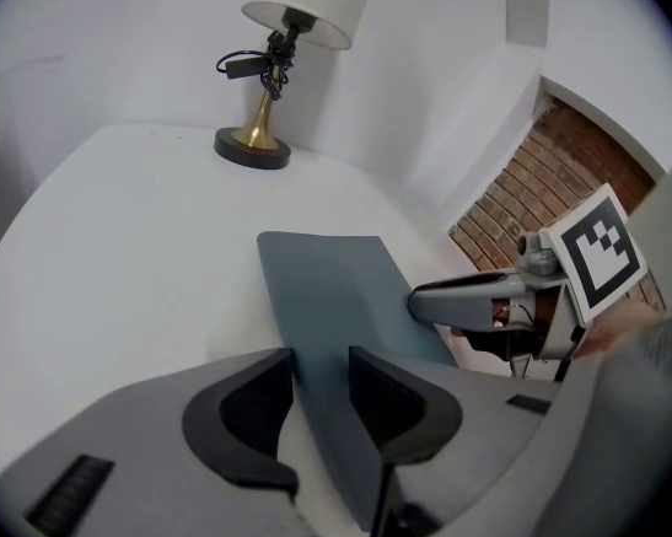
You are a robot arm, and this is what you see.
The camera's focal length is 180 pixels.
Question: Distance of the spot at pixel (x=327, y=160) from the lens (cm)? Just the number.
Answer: 42.2

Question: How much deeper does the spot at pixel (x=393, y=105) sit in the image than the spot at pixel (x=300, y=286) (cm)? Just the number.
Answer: 24.7

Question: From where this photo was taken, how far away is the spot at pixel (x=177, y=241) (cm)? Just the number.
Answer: 11.8

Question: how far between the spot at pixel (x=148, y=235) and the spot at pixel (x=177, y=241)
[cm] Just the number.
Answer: 2.7

